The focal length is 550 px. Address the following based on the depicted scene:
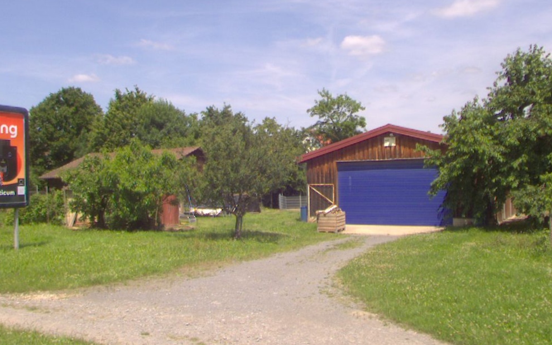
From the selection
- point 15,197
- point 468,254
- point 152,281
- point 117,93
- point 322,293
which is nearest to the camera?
point 322,293

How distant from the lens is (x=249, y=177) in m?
19.1

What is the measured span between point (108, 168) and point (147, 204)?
6.68 feet

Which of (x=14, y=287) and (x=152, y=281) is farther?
(x=152, y=281)

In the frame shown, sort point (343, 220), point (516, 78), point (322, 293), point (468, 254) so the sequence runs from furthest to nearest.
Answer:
point (343, 220) → point (516, 78) → point (468, 254) → point (322, 293)

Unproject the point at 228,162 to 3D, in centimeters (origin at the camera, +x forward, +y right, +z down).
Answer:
(1802, -157, -31)

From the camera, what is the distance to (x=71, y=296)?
1022cm

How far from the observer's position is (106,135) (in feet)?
182

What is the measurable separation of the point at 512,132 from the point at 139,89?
4311 centimetres

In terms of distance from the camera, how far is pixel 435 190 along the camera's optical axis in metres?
22.8

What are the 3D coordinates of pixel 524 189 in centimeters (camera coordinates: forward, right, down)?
(2006, 898, 61)

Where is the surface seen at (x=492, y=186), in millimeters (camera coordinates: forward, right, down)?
(21241, 8298, 520)

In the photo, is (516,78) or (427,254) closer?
(427,254)

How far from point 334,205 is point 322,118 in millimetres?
32126

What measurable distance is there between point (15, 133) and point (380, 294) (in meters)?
11.9

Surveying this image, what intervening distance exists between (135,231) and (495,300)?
1770 cm

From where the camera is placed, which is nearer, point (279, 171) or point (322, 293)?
point (322, 293)

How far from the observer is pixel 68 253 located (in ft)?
48.4

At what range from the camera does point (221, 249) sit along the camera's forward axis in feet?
56.2

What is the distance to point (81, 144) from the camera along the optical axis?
188 ft

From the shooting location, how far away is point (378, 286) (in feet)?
33.5

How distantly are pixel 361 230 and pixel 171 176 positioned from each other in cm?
1133

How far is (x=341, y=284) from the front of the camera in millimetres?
11308
